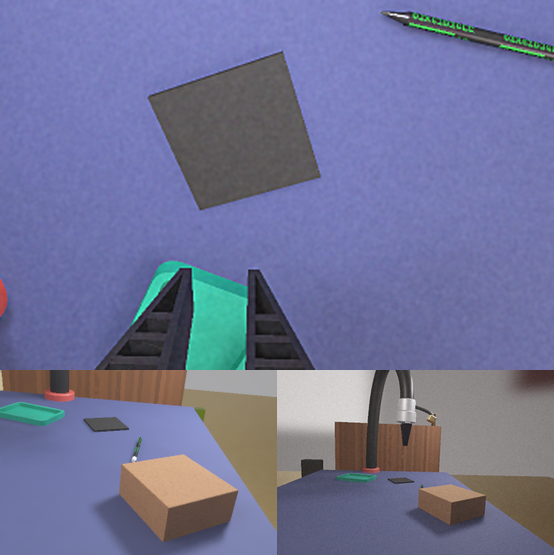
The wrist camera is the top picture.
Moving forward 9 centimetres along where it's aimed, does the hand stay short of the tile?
yes
